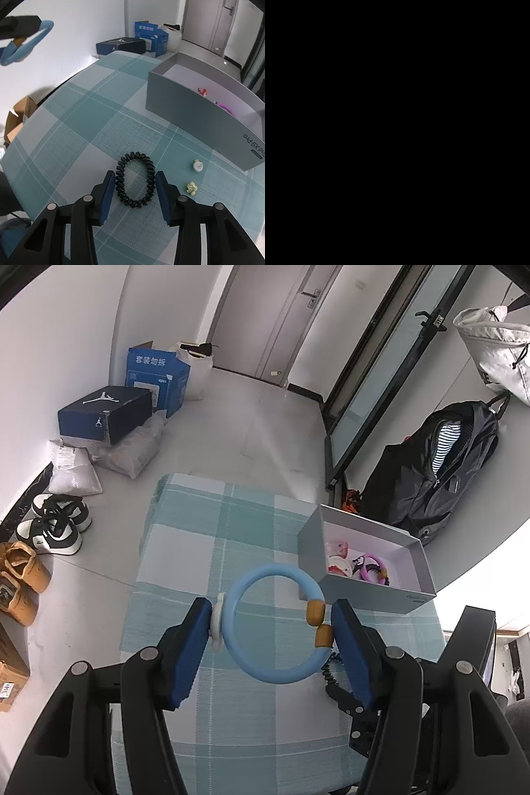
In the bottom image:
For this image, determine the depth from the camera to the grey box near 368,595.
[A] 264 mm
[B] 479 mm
A
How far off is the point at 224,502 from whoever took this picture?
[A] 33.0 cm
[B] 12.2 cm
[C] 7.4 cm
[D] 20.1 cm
A
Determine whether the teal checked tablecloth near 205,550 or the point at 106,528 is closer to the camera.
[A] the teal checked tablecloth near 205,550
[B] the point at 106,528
A
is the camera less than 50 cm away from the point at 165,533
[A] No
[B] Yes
B
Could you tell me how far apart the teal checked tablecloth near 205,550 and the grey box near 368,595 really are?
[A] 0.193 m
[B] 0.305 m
A
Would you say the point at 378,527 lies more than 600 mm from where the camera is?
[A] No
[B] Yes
A
